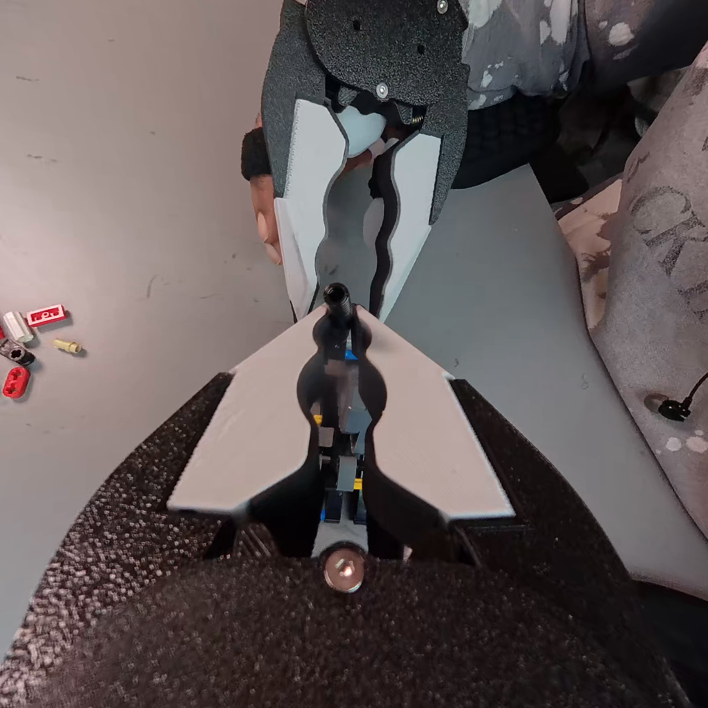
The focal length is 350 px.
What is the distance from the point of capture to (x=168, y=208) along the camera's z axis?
22.6 centimetres

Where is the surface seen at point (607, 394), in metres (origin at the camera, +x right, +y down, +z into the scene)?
(0.177, 0.028, 0.252)

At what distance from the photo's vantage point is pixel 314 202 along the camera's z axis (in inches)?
6.24

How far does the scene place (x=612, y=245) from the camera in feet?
0.83

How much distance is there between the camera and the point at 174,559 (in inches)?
2.21

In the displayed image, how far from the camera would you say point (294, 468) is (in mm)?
71

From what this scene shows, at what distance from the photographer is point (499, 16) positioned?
0.26 metres

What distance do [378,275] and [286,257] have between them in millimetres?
51

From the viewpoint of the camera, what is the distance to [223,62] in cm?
28.2

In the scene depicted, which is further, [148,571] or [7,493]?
[7,493]

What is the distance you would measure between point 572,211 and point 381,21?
0.29m

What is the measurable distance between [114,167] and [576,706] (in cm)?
31.2

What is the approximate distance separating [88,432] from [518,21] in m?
0.41

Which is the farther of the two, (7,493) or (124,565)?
(7,493)

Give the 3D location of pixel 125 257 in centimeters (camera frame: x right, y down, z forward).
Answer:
(-14.1, -6.0, 20.8)

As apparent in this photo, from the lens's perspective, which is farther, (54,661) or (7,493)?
(7,493)

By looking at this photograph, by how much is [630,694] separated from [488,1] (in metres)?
0.37

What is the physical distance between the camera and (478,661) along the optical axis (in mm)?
45

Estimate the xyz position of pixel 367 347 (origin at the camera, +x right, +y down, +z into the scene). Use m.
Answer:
(0.004, -0.002, 0.111)

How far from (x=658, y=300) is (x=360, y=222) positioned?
202mm

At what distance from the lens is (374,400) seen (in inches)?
4.11
